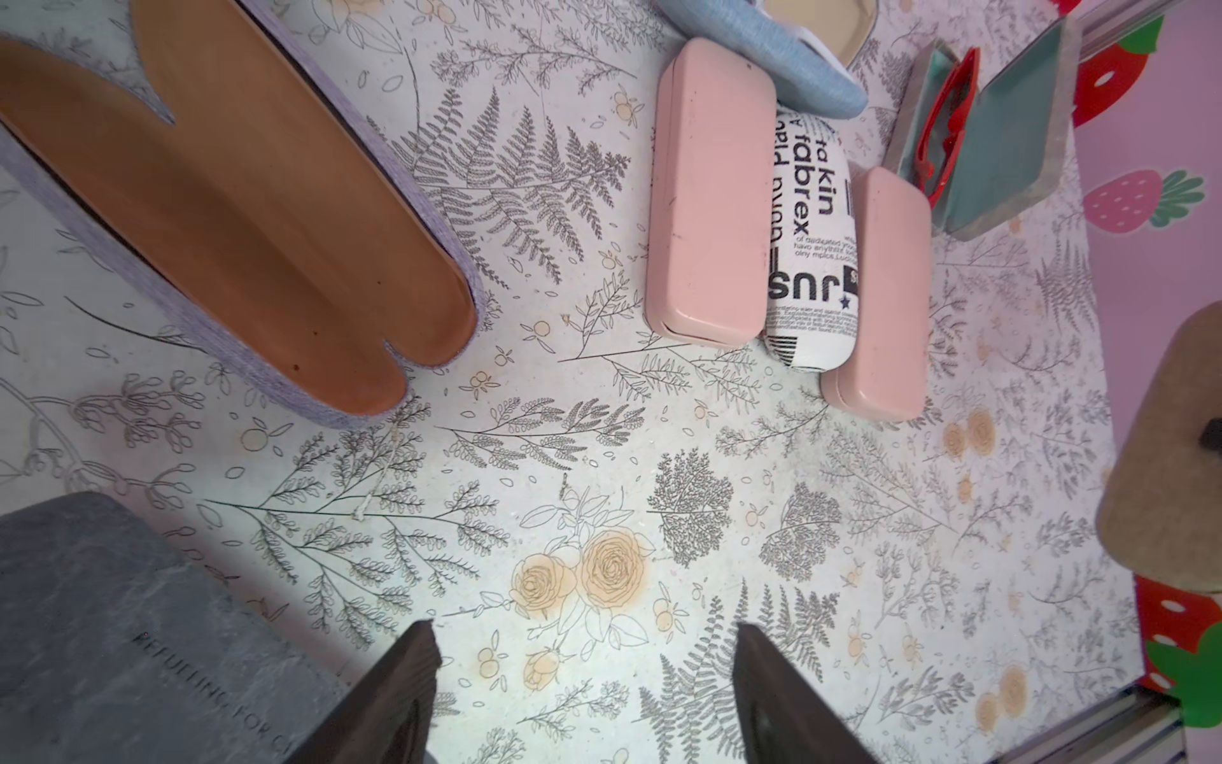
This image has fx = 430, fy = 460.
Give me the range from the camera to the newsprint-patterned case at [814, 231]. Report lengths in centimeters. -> approx. 26.4cm
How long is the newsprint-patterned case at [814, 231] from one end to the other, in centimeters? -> approx. 15.6cm
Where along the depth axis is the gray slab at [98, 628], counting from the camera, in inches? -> approx. 4.6in
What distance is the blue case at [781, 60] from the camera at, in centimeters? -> approx. 25.1cm
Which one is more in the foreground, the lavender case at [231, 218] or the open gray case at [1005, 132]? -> the lavender case
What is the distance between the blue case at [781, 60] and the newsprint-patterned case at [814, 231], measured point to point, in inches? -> approx. 3.7in
